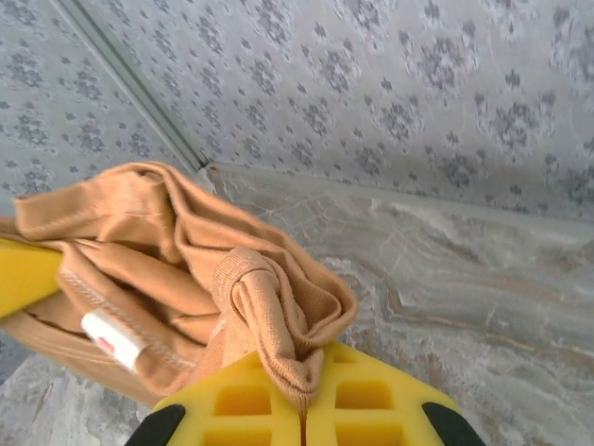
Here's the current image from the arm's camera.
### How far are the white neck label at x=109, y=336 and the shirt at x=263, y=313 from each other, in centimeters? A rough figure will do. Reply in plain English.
Approximately 9 cm.

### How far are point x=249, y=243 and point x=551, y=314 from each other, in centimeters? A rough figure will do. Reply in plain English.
Approximately 31 cm.

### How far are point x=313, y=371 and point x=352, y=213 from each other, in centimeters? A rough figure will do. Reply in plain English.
Approximately 41 cm.

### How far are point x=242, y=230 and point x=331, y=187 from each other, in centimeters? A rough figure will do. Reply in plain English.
Approximately 42 cm.

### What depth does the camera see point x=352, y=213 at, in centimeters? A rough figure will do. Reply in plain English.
Estimated at 48 cm.

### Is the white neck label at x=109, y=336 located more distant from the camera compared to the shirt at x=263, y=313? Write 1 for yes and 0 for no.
1

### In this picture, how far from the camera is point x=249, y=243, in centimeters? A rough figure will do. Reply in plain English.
Estimated at 11 cm.

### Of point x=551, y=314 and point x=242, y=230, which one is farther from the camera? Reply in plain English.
Point x=551, y=314 is more distant.

